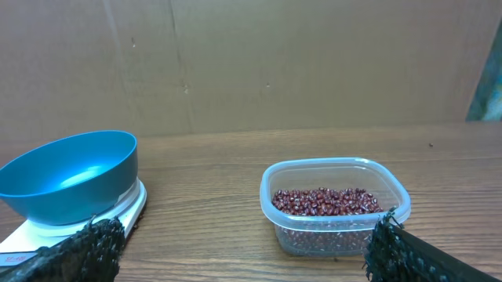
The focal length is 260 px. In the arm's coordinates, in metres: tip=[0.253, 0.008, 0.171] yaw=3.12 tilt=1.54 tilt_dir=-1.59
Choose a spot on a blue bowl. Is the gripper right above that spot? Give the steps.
Blue bowl: pixel (49, 199)
Where the gripper would land: below the image
Offset right in the image ≈ -0.223 m
Offset up in the image ≈ 0.146 m
Image right, in the arm's axes = (cos(yaw), sin(yaw)) = (cos(3.12), sin(3.12)) = (-1.000, 0.022)
Image up, in the arm's axes = (-sin(yaw), cos(yaw)) = (-0.022, -1.000)
Move = offset right × image right + offset up × image up = -0.223 × (-1.000, 0.022) + 0.146 × (-0.022, -1.000) = (0.220, -0.151) m
New position = tip + move = (0.253, 0.008) + (0.220, -0.151) = (0.473, -0.143) m
Distance to move = √(0.220² + (-0.151)²) = 0.267 m
Lined up (within 0.02 m)? 0.267 ≥ 0.02, so no
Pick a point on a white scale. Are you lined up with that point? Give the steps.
White scale: pixel (35, 235)
Where the gripper would land: below the image
Offset right in the image ≈ -0.285 m
Offset up in the image ≈ 0.163 m
Image right, in the arm's axes = (cos(yaw), sin(yaw)) = (cos(3.12), sin(3.12)) = (-1.000, 0.022)
Image up, in the arm's axes = (-sin(yaw), cos(yaw)) = (-0.022, -1.000)
Move = offset right × image right + offset up × image up = -0.285 × (-1.000, 0.022) + 0.163 × (-0.022, -1.000) = (0.281, -0.169) m
New position = tip + move = (0.253, 0.008) + (0.281, -0.169) = (0.534, -0.161) m
Distance to move = √(0.281² + (-0.169)²) = 0.328 m
Lined up (within 0.02 m)? 0.328 ≥ 0.02, so no
